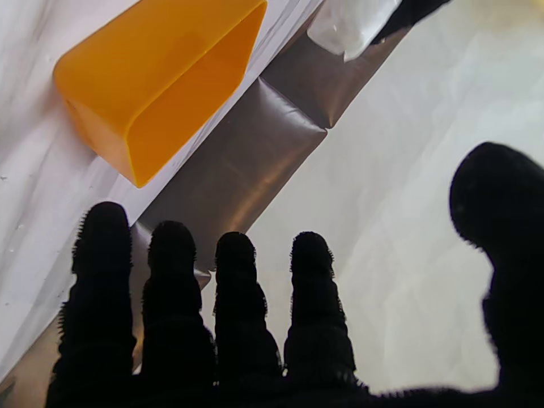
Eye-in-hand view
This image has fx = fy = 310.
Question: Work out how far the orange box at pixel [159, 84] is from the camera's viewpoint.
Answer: 7 inches

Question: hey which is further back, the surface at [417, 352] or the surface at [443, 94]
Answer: the surface at [443, 94]

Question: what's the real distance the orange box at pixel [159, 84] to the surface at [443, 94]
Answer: 29 inches

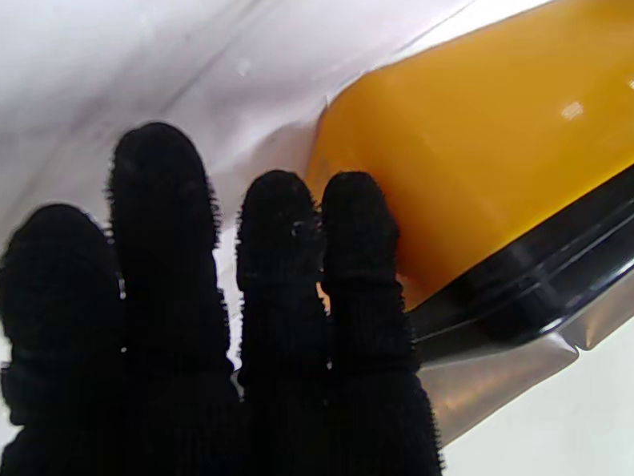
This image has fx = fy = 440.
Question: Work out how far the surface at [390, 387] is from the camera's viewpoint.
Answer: 4 inches

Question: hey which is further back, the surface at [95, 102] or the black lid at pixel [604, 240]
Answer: the black lid at pixel [604, 240]

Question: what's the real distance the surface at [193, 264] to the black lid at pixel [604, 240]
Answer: 4 inches

